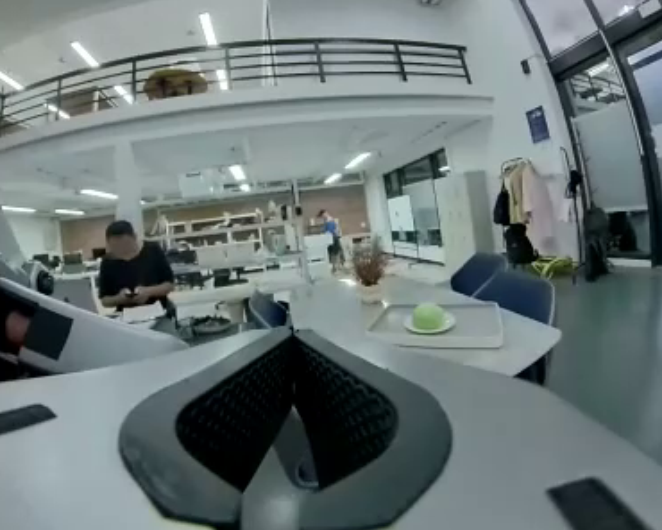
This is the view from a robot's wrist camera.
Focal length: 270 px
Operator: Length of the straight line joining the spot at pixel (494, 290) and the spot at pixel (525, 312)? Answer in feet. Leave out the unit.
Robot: 0.6
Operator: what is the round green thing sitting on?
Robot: a small white plate
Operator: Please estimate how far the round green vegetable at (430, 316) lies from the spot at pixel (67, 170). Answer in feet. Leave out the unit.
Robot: 18.6
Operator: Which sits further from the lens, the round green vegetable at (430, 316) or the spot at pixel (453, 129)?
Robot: spot at pixel (453, 129)
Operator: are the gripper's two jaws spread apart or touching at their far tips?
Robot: touching at the tips
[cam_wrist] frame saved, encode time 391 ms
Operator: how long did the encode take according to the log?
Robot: the log says the encode took 391 ms.
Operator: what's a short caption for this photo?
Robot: robot gripper facing a table in a bright open office
